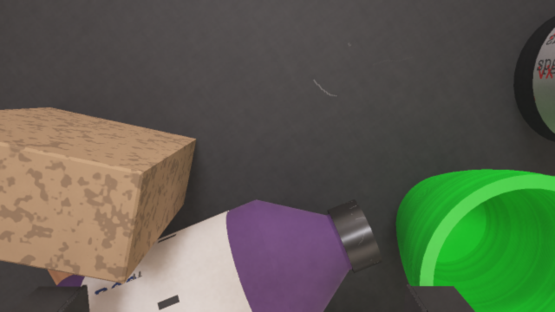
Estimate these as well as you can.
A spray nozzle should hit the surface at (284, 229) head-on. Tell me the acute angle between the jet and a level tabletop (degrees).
30°
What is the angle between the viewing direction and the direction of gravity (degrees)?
9°
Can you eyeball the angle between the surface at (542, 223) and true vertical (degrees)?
11°
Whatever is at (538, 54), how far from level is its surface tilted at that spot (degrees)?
89°
